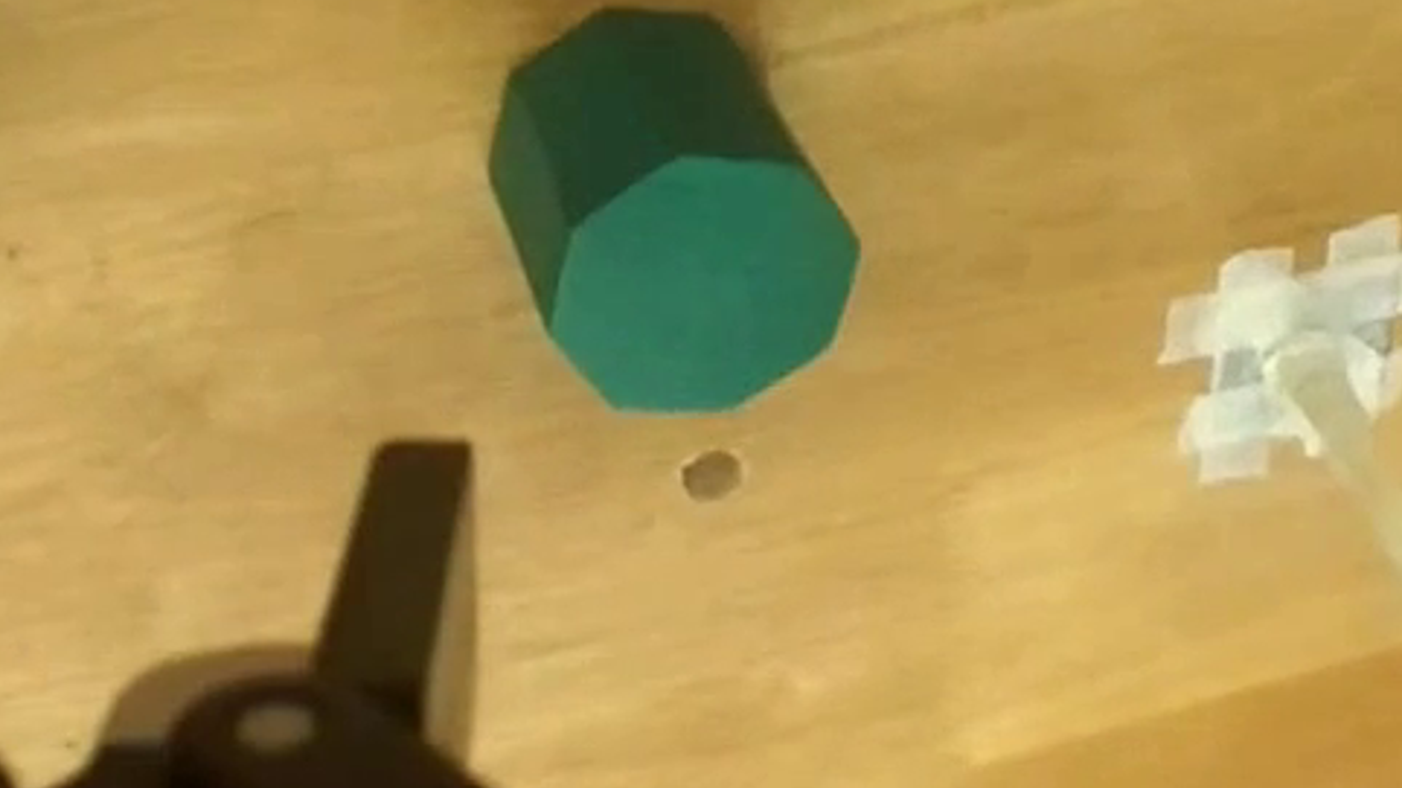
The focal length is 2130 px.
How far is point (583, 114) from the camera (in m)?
0.261
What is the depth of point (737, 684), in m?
0.357
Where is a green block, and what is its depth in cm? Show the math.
Location: (687, 245)
Endpoints: (556, 44), (767, 389)
Size in the image = √((767 − 556)² + (389 − 44)²) = 404 px
Real size ≈ 5.1 cm
Distance from the camera = focal length × real size ÷ size in the image = 2130 × 5.1 ÷ 404 = 26.9 cm
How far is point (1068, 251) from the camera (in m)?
0.322
